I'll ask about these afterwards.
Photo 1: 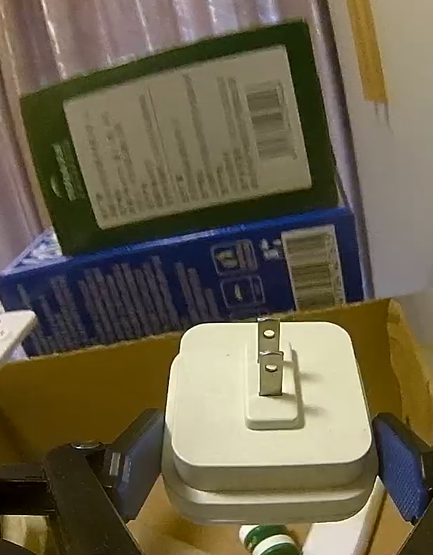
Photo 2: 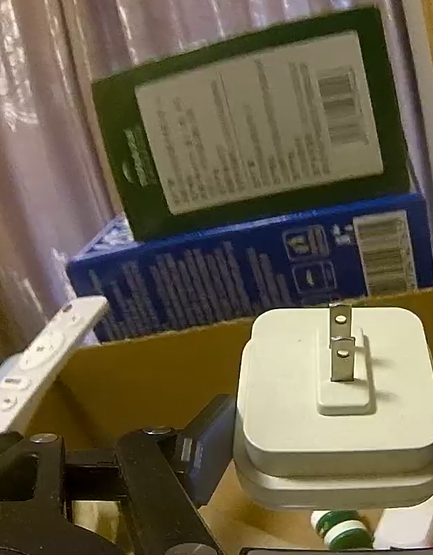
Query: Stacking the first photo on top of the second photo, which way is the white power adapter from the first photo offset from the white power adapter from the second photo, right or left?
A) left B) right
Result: A) left
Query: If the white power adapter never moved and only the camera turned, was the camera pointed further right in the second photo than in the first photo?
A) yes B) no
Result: B) no
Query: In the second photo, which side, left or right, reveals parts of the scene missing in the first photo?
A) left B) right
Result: A) left
